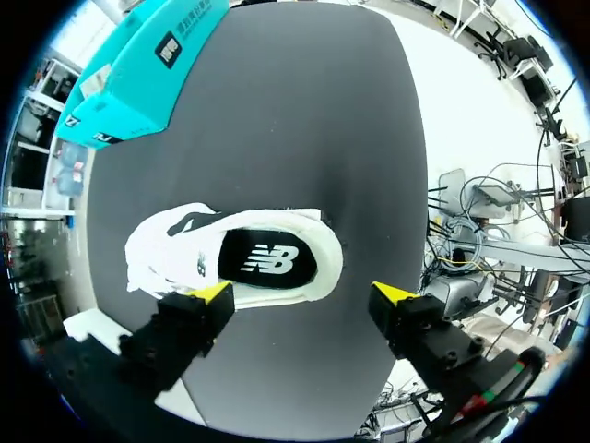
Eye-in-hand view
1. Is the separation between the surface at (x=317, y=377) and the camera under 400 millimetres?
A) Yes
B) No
A
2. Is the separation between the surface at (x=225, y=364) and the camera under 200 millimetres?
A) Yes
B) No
B
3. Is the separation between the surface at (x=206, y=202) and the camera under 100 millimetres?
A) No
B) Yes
A
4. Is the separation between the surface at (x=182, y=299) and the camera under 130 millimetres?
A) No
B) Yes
B
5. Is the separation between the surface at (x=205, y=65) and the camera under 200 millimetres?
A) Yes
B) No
B
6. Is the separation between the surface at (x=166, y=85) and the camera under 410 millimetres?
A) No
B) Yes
B
